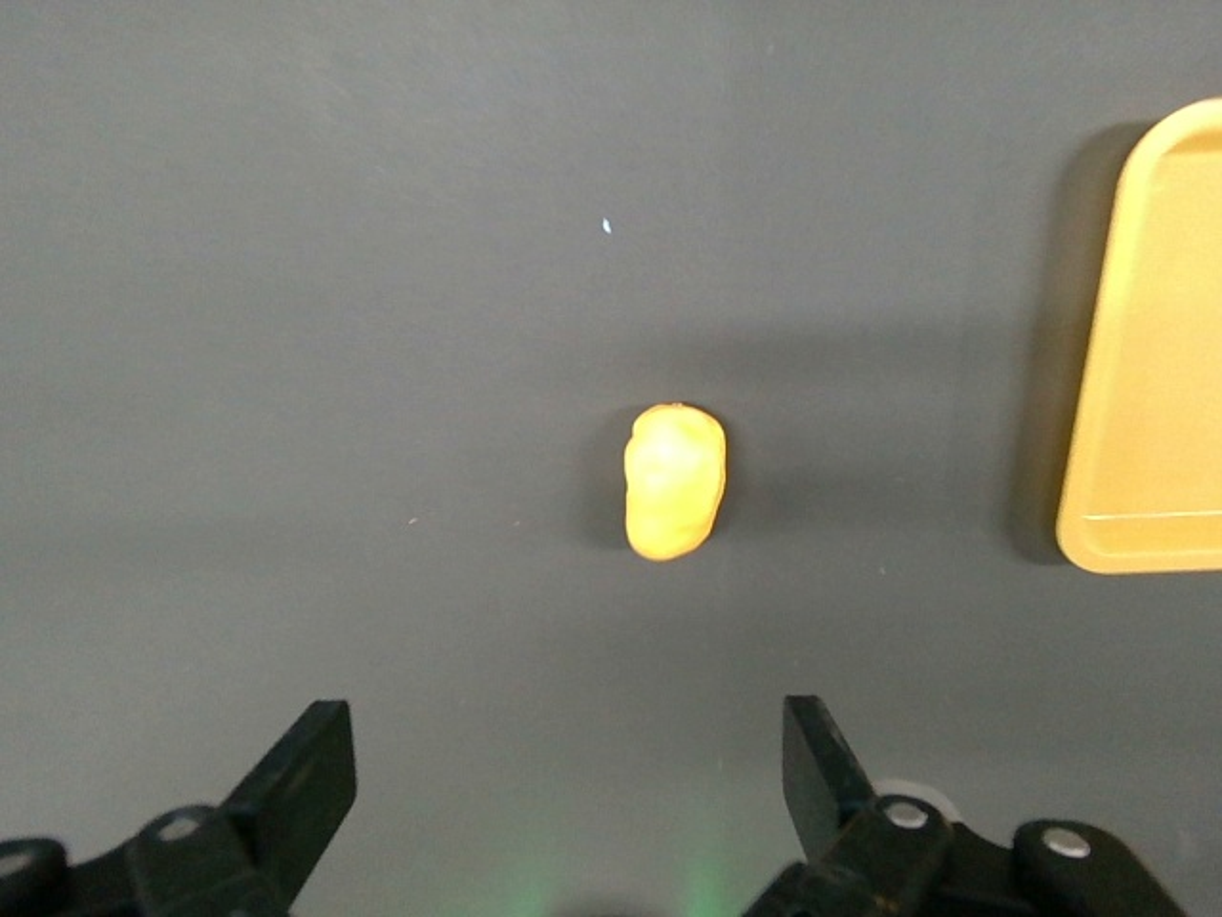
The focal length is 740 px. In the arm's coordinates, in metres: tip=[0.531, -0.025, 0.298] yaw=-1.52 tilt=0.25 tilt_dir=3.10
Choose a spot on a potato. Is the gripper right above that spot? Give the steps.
Potato: at (674, 480)
Where the gripper would land: (610, 404)
Error right in the image ≈ 0.036 m
Error up in the image ≈ -0.031 m
Image right, in the arm's axes = (cos(yaw), sin(yaw)) = (cos(-1.52), sin(-1.52)) = (0.051, -0.999)
Image up, in the arm's axes = (-sin(yaw), cos(yaw)) = (0.999, 0.051)
Move = error right × image right + error up × image up = 0.036 × (0.051, -0.999) + (-0.031) × (0.999, 0.051) = (-0.029, -0.038) m
New position = tip + move = (0.531, -0.025) + (-0.029, -0.038) = (0.502, -0.063) m
Length of the move = √((-0.029)² + (-0.038)²) = 0.048 m
Lined up (within 0.02 m)? 0.048 ≥ 0.02, so no
